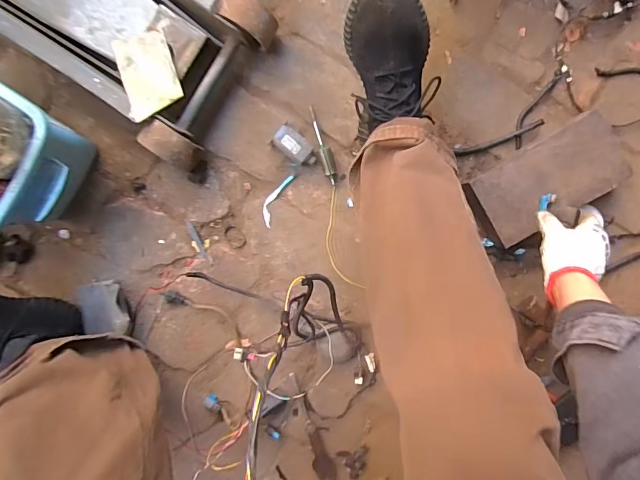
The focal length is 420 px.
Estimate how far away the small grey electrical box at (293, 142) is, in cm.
66.5
